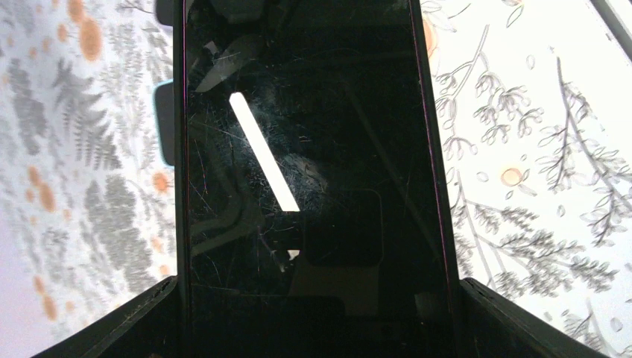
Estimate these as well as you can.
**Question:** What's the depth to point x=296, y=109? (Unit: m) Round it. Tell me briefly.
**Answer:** In this image, the depth of point x=296, y=109 is roughly 0.10 m.

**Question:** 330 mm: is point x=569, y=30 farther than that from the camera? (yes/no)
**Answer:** no

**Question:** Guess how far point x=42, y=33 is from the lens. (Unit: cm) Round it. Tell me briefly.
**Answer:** In camera coordinates, point x=42, y=33 has a depth of 38 cm.

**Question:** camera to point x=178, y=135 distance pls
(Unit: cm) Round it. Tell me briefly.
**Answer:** Point x=178, y=135 sits 9 cm from the camera.

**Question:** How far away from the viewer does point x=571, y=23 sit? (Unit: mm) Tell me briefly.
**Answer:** Point x=571, y=23 is at a depth of 148 mm.

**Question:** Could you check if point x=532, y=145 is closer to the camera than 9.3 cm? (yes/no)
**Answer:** no

